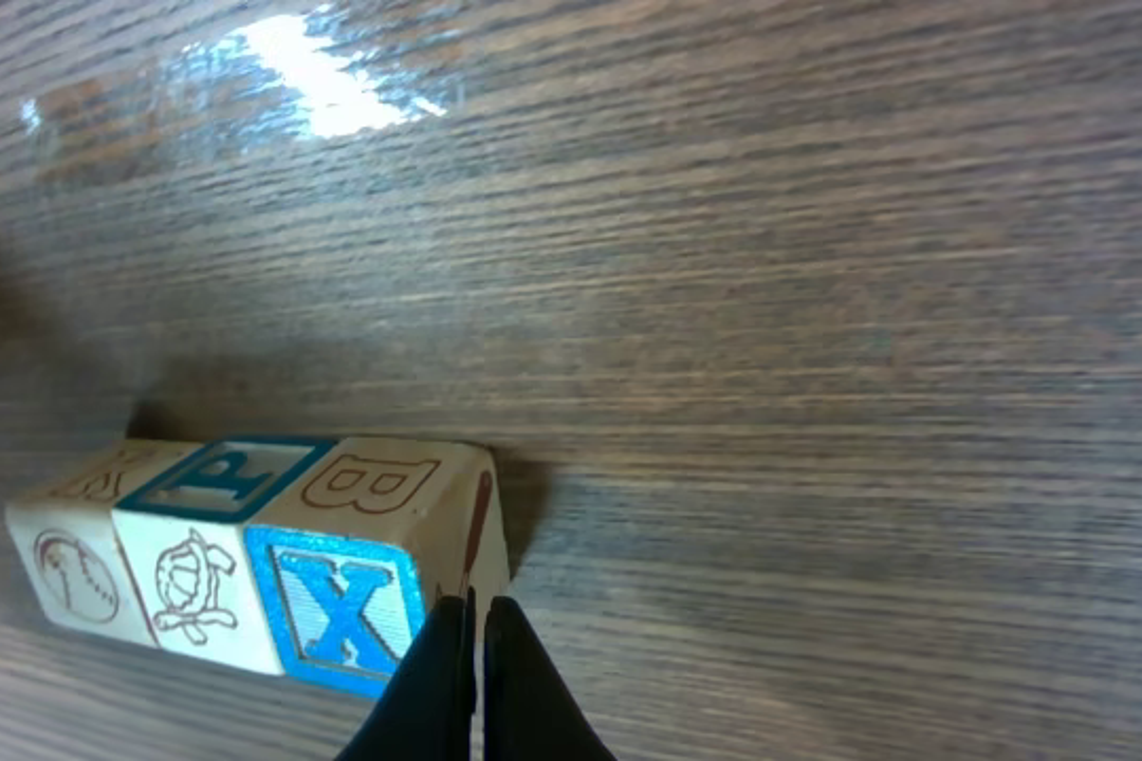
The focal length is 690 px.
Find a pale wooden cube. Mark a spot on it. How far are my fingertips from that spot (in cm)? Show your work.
Where the fingertips would meet: pixel (476, 630), depth ~ 9.5 cm
Pale wooden cube: pixel (58, 518), depth ~ 11.9 cm
Forward = object depth - fingertip depth = 11.9 - 9.5 = 2.4 cm
Right of the fingertips ~ -7.3 cm
Down from the fingertips ~ -1.0 cm
Total distance = sqrt(forward**2 + right**2 + down**2) = sqrt(2.4**2 + (-7.3)**2 + (-1.0)**2) = 7.7 cm
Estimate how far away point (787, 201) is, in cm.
8.5
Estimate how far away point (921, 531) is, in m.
0.094
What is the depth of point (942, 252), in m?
0.081
